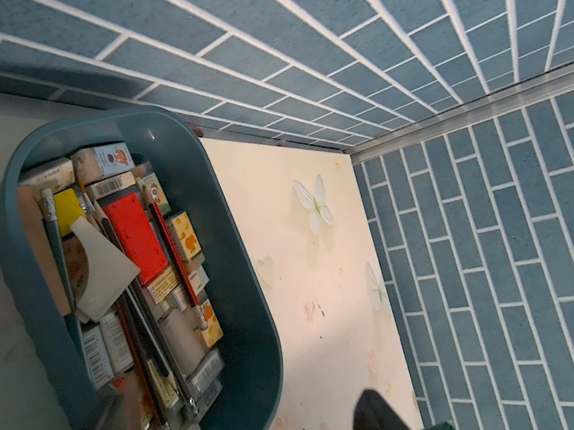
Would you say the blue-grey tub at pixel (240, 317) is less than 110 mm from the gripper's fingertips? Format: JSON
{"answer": false}

